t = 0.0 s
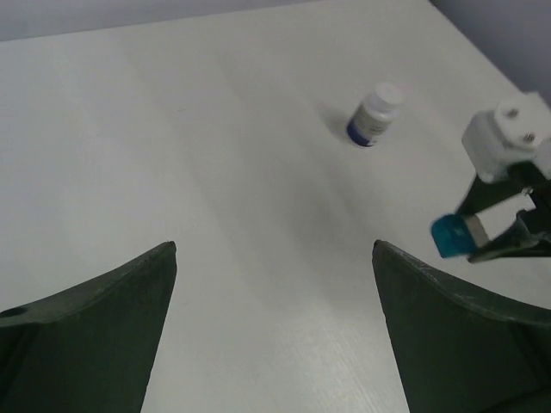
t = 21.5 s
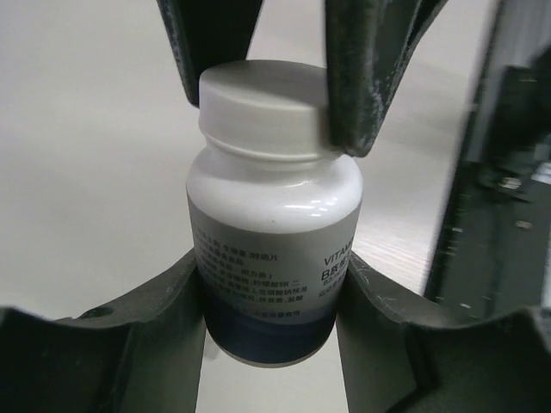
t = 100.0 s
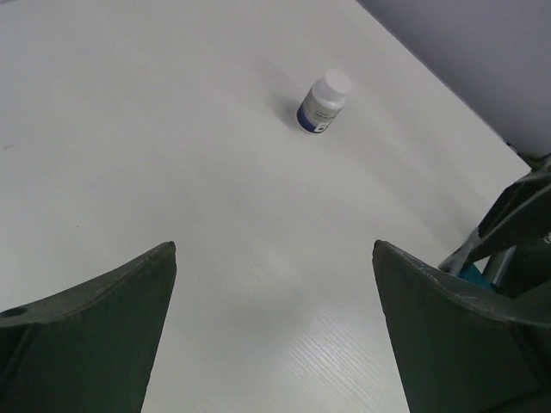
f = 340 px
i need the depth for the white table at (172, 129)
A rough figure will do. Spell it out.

Forty-two centimetres

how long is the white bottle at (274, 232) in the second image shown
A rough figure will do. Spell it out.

Ten centimetres

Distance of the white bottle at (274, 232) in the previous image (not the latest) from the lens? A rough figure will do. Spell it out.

Eight centimetres

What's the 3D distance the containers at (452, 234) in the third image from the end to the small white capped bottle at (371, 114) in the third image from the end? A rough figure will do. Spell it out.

Twenty centimetres

